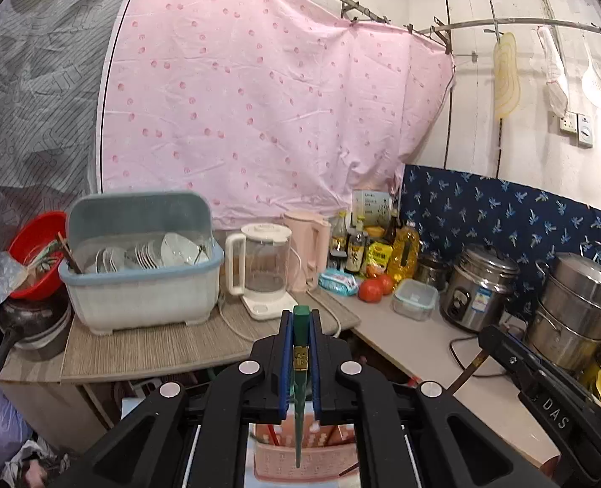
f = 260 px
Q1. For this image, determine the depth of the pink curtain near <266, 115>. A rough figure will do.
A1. about 764 millimetres

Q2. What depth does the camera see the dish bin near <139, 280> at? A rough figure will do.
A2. about 461 millimetres

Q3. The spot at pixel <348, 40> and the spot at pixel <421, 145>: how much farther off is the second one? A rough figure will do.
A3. about 337 millimetres

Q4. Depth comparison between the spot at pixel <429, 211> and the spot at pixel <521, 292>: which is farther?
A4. the spot at pixel <429, 211>

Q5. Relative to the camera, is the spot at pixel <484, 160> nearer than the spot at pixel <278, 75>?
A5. nope

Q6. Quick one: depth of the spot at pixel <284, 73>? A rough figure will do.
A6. about 739 millimetres

